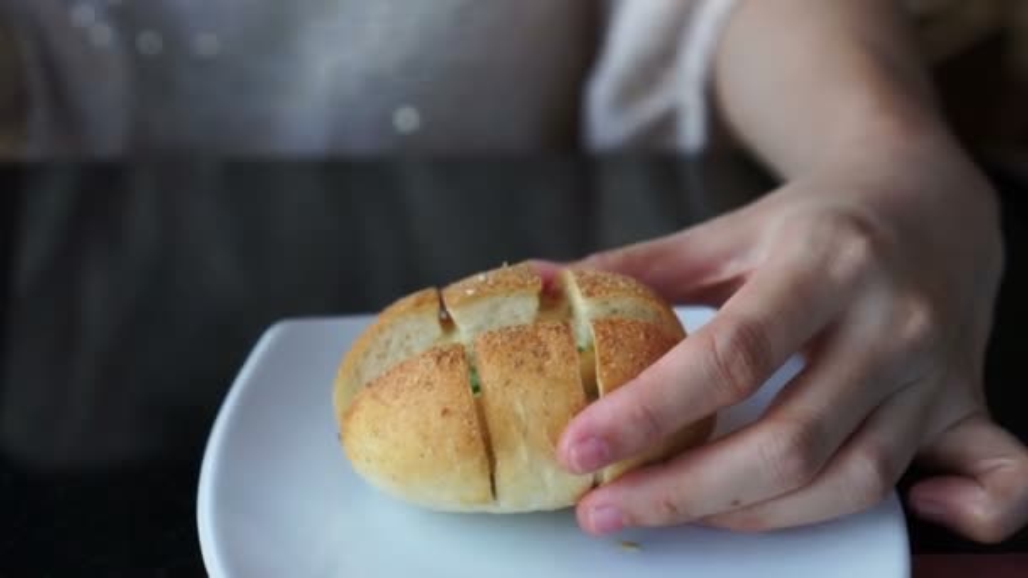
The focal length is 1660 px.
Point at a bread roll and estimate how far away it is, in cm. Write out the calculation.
Location: (496, 386)
Opposite edges: (340, 436), (682, 328)
Apparent span = √((682 − 340)² + (436 − 328)²) = 359 px
True span ≈ 9.2 cm
Depth = focal length × true span / apparent span = 1660 × 9.2 / 359 = 42.5 cm
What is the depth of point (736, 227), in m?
0.487
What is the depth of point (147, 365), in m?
0.534
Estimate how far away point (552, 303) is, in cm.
45.4
